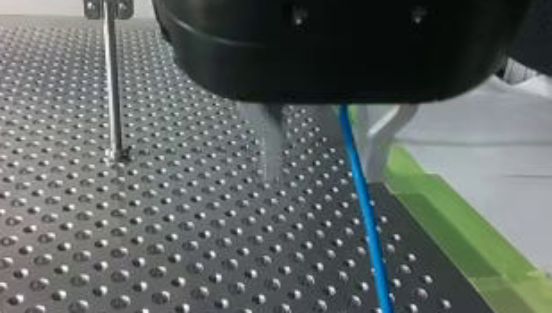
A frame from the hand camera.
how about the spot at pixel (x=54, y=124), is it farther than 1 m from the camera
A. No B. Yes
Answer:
A.
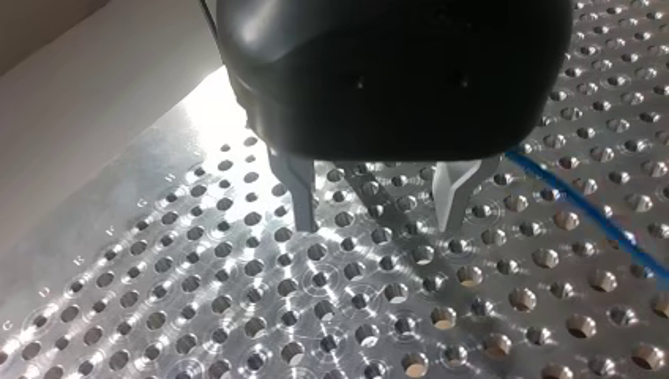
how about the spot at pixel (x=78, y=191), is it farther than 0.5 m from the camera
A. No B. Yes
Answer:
A.
